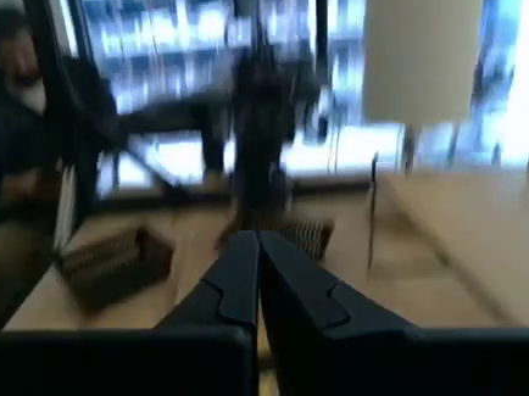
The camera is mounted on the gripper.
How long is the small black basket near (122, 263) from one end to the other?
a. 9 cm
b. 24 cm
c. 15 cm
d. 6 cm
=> c.
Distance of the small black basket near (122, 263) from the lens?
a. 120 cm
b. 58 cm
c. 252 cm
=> b.
